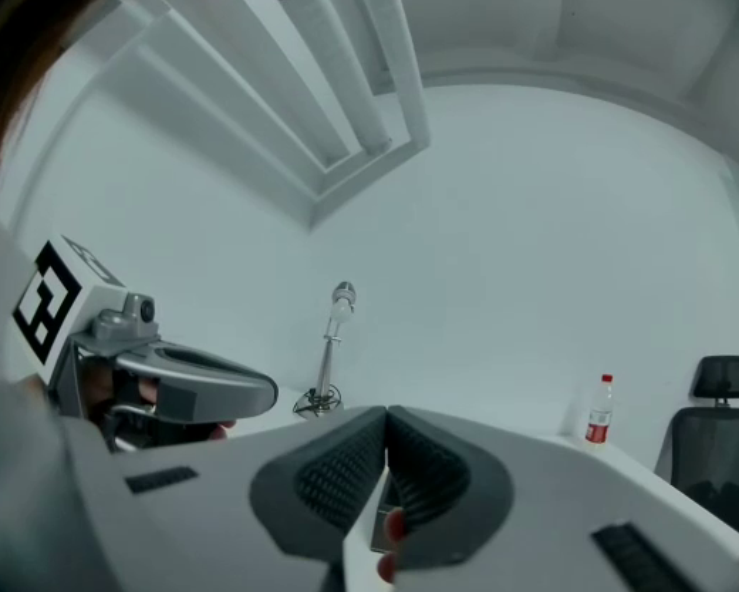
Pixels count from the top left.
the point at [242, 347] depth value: 68.8 cm.
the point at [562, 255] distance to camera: 55.8 cm.
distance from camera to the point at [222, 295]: 62.5 cm.
